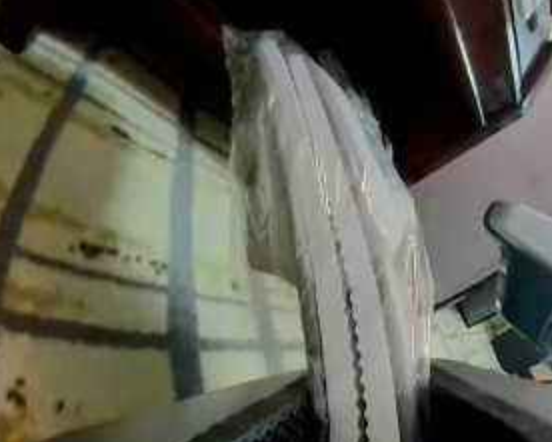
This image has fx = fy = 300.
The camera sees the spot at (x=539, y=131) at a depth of 22.1 inches.
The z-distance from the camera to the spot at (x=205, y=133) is 14.8 inches.
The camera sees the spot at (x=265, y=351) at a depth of 10.5 inches.
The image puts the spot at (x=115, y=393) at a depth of 6.5 inches.
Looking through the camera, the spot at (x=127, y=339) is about 7.5 inches away.
